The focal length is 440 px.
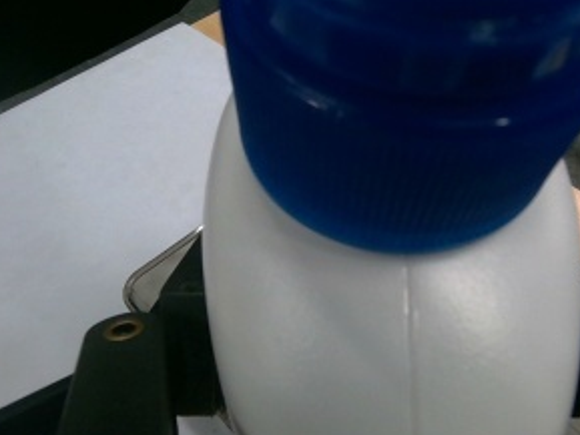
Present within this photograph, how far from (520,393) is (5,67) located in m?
1.456

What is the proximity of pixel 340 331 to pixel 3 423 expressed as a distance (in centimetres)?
5.1

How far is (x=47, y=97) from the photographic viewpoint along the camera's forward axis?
386mm

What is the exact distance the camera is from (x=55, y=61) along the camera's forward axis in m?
1.293

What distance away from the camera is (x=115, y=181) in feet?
1.077

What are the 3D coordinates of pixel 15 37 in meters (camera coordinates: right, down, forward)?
(-0.711, -0.469, 1.185)

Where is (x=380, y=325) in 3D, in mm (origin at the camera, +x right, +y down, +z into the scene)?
(13, 15, 61)

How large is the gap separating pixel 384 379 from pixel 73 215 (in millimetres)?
302

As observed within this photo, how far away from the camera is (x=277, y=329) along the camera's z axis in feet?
0.210

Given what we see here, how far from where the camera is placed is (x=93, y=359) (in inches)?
2.59

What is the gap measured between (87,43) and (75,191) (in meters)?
1.206

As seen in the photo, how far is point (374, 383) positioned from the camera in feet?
0.192

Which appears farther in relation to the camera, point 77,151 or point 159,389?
point 77,151

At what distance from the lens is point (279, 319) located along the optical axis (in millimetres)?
64

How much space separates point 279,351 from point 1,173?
0.352 m

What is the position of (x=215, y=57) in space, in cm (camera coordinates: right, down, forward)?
(-6.7, -14.8, 41.0)

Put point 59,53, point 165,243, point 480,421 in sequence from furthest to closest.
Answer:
point 59,53 > point 165,243 > point 480,421

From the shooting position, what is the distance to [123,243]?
0.973 feet

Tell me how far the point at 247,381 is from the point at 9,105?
1.442m

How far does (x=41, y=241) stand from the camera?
0.302 m

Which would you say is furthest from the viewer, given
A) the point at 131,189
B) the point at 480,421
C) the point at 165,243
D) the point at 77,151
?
the point at 77,151

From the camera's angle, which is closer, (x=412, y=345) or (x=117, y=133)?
(x=412, y=345)

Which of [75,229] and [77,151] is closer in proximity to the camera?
[75,229]
